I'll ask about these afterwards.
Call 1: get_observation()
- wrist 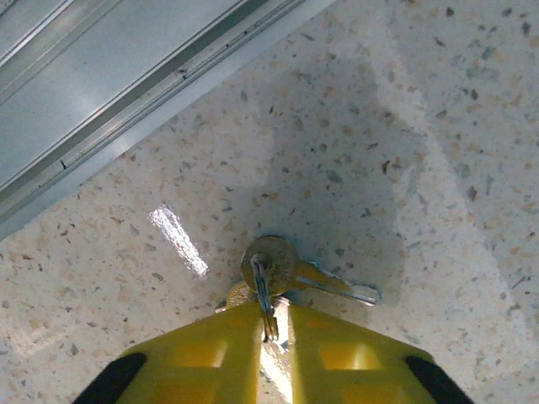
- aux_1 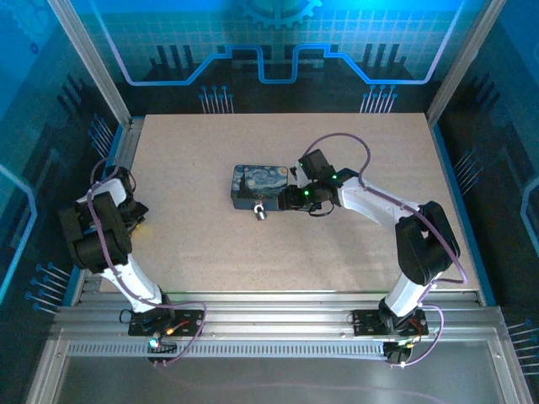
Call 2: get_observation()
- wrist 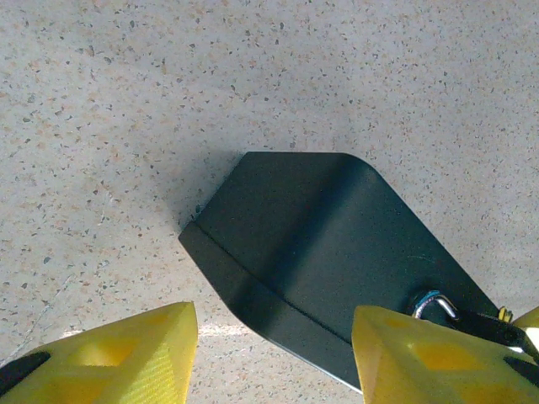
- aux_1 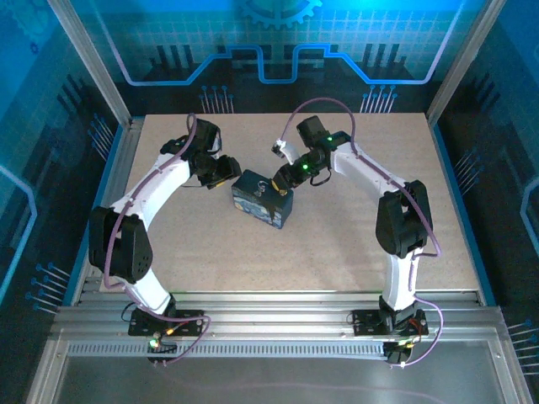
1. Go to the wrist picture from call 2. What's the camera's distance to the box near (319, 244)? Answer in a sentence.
Measured from the camera, the box near (319, 244) is 0.125 metres away.
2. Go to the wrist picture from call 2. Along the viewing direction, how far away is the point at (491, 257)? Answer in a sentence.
From where the picture was taken, the point at (491, 257) is about 0.379 metres away.
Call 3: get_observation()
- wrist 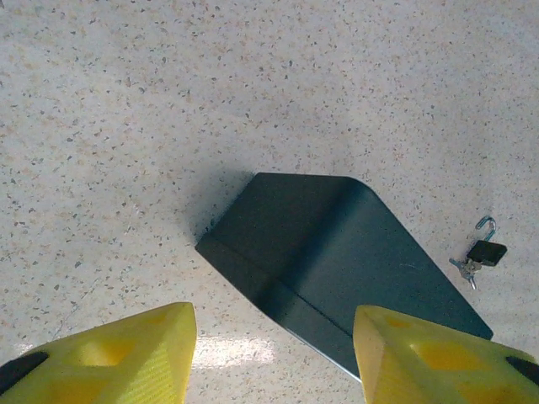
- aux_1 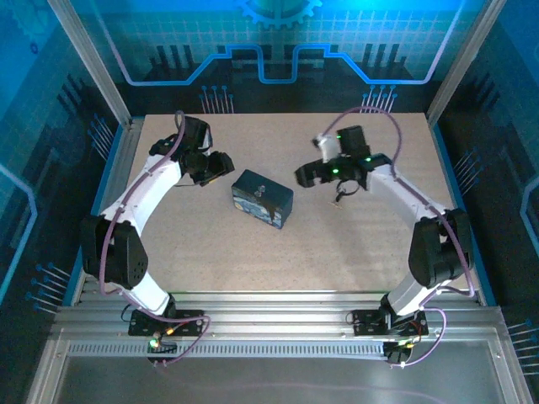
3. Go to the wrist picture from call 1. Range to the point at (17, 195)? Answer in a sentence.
Relative to the camera, the point at (17, 195) sits at a depth of 0.113 metres.
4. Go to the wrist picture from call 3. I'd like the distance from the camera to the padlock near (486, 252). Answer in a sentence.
From the look of it, the padlock near (486, 252) is 0.381 metres from the camera.
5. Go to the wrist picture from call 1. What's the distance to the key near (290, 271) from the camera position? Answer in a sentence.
The distance from the camera to the key near (290, 271) comes out to 0.090 metres.
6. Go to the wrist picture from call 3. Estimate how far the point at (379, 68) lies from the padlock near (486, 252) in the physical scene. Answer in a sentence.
The straight-line distance between the padlock near (486, 252) and the point at (379, 68) is 0.250 metres.
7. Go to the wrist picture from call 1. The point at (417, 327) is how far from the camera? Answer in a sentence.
From the look of it, the point at (417, 327) is 0.093 metres from the camera.
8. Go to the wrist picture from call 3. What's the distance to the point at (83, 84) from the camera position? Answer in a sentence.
In camera coordinates, the point at (83, 84) has a depth of 0.206 metres.
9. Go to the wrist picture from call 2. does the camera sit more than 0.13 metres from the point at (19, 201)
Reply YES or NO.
YES.
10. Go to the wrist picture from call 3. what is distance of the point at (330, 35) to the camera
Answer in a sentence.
Along the camera's viewing axis, the point at (330, 35) is 0.276 metres out.
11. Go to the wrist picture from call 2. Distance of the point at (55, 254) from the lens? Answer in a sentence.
Seen from the camera, the point at (55, 254) lies at a depth of 0.197 metres.
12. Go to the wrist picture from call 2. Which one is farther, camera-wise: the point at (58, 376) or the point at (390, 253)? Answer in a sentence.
Between the point at (390, 253) and the point at (58, 376), the one that lies farther from the camera is the point at (390, 253).
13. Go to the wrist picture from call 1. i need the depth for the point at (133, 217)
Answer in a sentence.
The camera is separated from the point at (133, 217) by 0.096 metres.
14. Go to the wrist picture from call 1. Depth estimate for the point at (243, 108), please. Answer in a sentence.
The depth at the point at (243, 108) is 0.084 metres.
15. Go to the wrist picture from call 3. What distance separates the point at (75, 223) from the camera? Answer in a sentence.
The depth at the point at (75, 223) is 0.213 metres.
